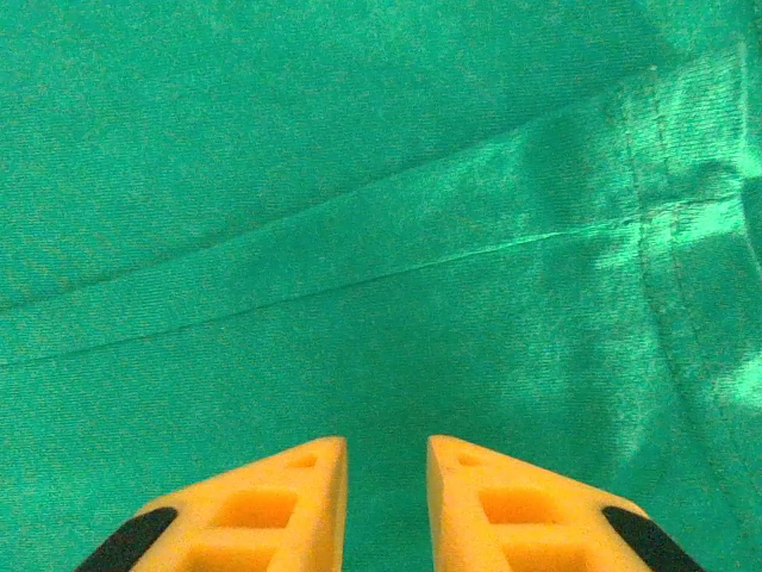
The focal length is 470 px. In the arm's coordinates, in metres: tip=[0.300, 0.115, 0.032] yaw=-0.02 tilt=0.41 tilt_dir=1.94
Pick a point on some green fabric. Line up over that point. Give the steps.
Green fabric: pixel (385, 225)
Where the gripper would land: (398, 428)
Offset right in the image ≈ -0.003 m
Offset up in the image ≈ 0.047 m
Image right, in the arm's axes = (cos(yaw), sin(yaw)) = (cos(-0.02), sin(-0.02)) = (1.000, -0.020)
Image up, in the arm's axes = (-sin(yaw), cos(yaw)) = (0.020, 1.000)
Move = offset right × image right + offset up × image up = -0.003 × (1.000, -0.020) + 0.047 × (0.020, 1.000) = (-0.002, 0.047) m
Target = tip + move = (0.300, 0.115) + (-0.002, 0.047) = (0.298, 0.162) m
Distance to move = √((-0.002)² + 0.047²) = 0.047 m
Lined up before moving (within 0.02 m)? 0.047 ≥ 0.02, so no
